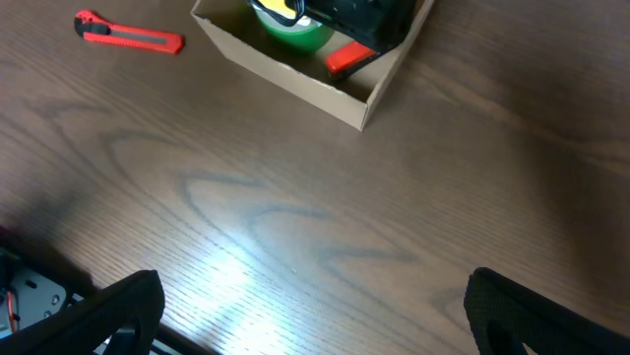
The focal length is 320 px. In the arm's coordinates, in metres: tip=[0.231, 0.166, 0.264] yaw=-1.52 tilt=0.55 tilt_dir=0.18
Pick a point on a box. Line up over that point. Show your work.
Box: pixel (348, 98)
Where the gripper would land: (332, 234)
Gap right in the image ≈ 0.017 m
Gap up in the image ≈ 0.121 m
Image right, in the arm's axes = (cos(yaw), sin(yaw)) = (cos(-1.52), sin(-1.52)) = (0.051, -0.999)
Image up, in the arm's axes = (-sin(yaw), cos(yaw)) = (0.999, 0.051)
Move = gap right × image right + gap up × image up = 0.017 × (0.051, -0.999) + 0.121 × (0.999, 0.051) = (0.122, -0.011) m
Target = tip + move = (0.231, 0.166) + (0.122, -0.011) = (0.353, 0.155) m
Distance to move = √(0.122² + (-0.011)²) = 0.122 m
Already lined up (within 0.02 m)? 0.122 ≥ 0.02, so no
